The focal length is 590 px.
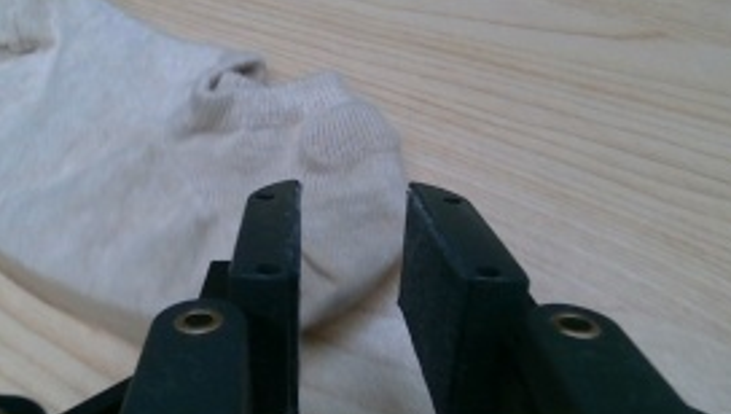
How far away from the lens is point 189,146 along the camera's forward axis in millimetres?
150

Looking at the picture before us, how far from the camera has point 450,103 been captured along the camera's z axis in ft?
0.556

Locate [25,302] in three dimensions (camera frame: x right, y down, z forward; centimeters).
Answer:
(-8.1, 2.3, 13.2)

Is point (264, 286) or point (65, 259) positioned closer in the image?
point (264, 286)

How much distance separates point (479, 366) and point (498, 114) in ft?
0.339

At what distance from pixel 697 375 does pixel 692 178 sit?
53 mm

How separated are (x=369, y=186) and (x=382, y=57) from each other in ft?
0.195

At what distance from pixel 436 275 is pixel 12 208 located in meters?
0.120

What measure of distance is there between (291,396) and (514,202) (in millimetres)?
91

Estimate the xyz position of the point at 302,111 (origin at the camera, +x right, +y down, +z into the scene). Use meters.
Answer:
(-0.017, -0.025, 0.156)

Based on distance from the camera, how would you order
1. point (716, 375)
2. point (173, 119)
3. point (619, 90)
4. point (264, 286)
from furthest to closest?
point (619, 90), point (173, 119), point (716, 375), point (264, 286)

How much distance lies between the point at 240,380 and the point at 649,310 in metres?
0.109

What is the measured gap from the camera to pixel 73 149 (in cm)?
15.2

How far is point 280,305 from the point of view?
0.242 feet

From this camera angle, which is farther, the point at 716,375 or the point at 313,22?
the point at 313,22

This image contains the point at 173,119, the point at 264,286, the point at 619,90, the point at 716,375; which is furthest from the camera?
the point at 619,90

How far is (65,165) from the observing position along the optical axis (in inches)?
5.90

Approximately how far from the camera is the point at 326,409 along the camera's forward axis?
122 mm

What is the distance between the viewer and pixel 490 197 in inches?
6.00

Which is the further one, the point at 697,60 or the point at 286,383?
the point at 697,60

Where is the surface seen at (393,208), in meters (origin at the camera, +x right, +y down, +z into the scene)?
(0.006, 0.000, 0.132)

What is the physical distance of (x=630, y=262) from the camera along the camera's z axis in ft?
0.472

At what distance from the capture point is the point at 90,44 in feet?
0.562
